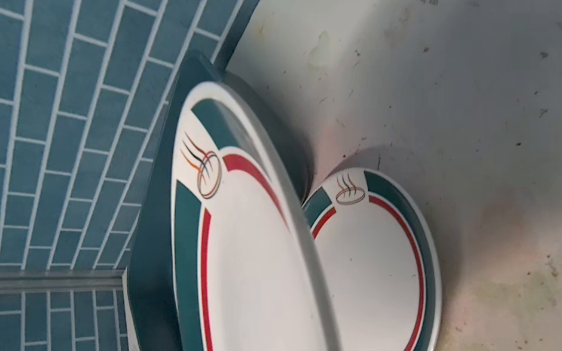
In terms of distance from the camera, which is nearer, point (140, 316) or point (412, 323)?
point (412, 323)

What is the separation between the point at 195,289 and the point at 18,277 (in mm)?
847

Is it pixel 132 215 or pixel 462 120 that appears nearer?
pixel 462 120

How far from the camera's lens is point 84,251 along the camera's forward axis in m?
0.912

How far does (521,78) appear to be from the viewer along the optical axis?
0.778 ft

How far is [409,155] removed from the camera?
0.303m

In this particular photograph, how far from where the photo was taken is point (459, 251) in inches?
9.97

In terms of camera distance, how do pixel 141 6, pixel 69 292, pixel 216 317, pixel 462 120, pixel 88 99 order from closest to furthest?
pixel 216 317 < pixel 462 120 < pixel 141 6 < pixel 88 99 < pixel 69 292

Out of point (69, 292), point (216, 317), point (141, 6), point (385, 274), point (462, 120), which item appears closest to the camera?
point (216, 317)

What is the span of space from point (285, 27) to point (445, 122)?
0.838 ft

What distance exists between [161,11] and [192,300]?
43.1 cm

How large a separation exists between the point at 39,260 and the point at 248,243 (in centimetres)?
87.8

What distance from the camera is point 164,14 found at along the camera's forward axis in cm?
56.6

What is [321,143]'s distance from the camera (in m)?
0.397

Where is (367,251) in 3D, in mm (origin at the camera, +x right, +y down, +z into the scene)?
(73, 60, 324)

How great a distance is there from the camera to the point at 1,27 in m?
0.540

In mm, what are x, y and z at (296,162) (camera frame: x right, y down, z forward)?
(18, -9, 387)

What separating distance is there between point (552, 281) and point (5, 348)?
95.0 centimetres

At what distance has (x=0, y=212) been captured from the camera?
2.507 feet

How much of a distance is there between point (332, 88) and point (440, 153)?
145mm

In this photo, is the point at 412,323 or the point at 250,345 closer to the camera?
the point at 250,345

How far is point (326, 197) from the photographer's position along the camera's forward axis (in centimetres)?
35.8

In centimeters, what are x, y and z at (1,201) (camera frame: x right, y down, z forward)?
(-44.7, 4.7, 74.5)
